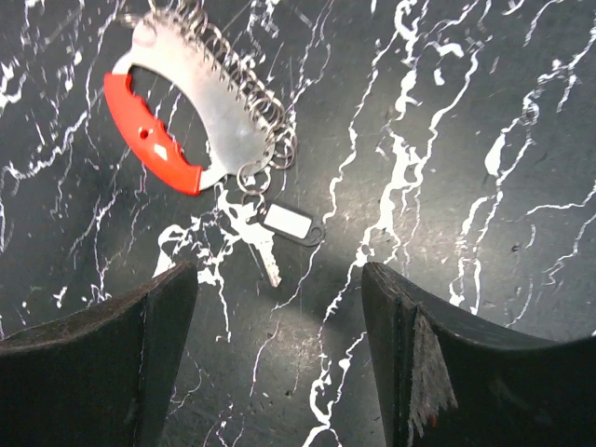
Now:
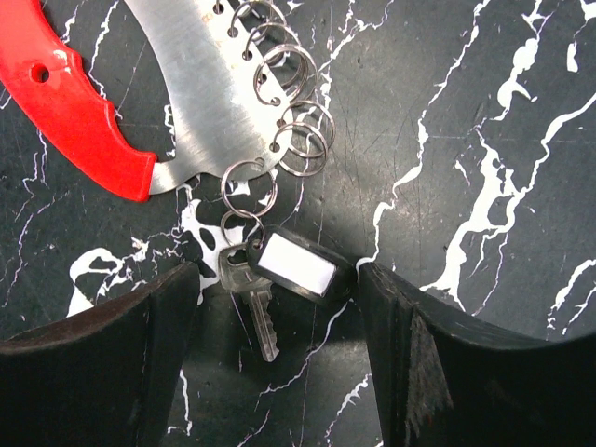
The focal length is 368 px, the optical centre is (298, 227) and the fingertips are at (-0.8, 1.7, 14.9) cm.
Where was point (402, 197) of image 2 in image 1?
[346, 173]
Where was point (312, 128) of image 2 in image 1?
[286, 141]
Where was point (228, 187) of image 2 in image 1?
[243, 180]
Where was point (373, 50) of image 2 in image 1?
[317, 94]
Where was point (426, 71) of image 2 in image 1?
[349, 99]
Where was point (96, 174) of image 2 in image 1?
[171, 182]
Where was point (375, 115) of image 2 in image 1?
[323, 128]
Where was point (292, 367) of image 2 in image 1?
[290, 290]
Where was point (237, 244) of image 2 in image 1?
[251, 213]
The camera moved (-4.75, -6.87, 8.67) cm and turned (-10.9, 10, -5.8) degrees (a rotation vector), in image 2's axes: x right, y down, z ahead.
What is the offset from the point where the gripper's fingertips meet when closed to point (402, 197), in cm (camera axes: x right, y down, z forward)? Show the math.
Same point in image 1: (346, 173)
Lens distortion: small
With the camera's turn undone = (346, 173) rotated by (10.9, -10, 5.8) degrees = (291, 101)
Shift in x = 291 - 402 = -111 px
Pixels from centre = 291 - 298 = -7 px
Depth = (focal length * move right - pixels from centre * move ahead) / shift = (368 * (-4.75) - (-7) * 8.67) / (-111) = (-1748 - (-60.69)) / (-111) = -1687.31 / (-111) = 15.2 cm
Right of the camera = (x - centre x) * depth / focal length = (402 - 298) * 15.2 / 368 = 4.3 cm
Down from the camera = (y - centre y) * depth / focal length = (197 - 227) * 15.2 / 368 = -1.2 cm
Offset = (right, down, depth) - fingertips = (4.3, -1.2, 15.2) - (-0.8, 1.7, 14.9) = (5.1, -2.9, 0.3) cm
Would the fingertips close on that exact spot? no
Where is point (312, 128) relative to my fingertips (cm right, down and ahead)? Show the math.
Same point in image 1: (286, 141)
Lens distortion: small
With the camera's turn undone = (286, 141) rotated by (10.9, -10, 5.8) degrees = (231, 56)
Shift in x = 231 - 312 = -81 px
Pixels from centre = 231 - 298 = -67 px
Depth = (focal length * move right - pixels from centre * move ahead) / shift = (368 * (-4.75) - (-67) * 8.67) / (-81) = (-1748 - (-580.89)) / (-81) = -1167.11 / (-81) = 14.4 cm
Right of the camera = (x - centre x) * depth / focal length = (312 - 298) * 14.4 / 368 = 0.5 cm
Down from the camera = (y - centre y) * depth / focal length = (128 - 227) * 14.4 / 368 = -3.9 cm
Offset = (right, down, depth) - fingertips = (0.5, -3.9, 14.4) - (-0.8, 1.7, 14.9) = (1.3, -5.6, -0.5) cm
Would the fingertips close on that exact spot? no
